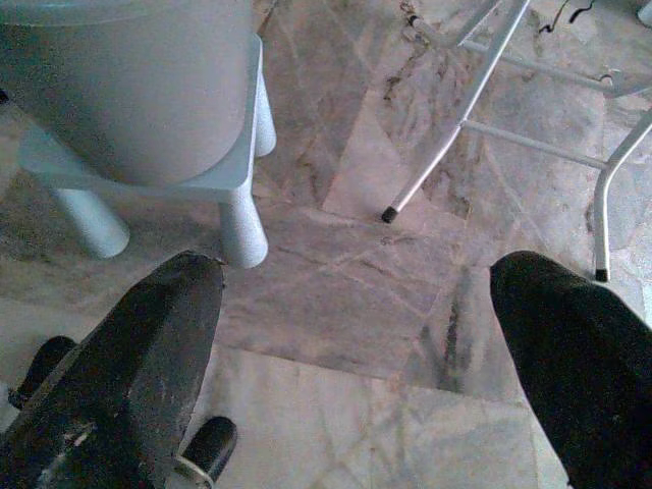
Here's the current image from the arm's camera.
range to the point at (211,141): 496 mm.
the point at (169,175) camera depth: 510 mm.
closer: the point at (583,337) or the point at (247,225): The point at (583,337).
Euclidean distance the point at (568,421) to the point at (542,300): 21 mm.
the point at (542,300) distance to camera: 77 mm.
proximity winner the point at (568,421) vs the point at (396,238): The point at (568,421).
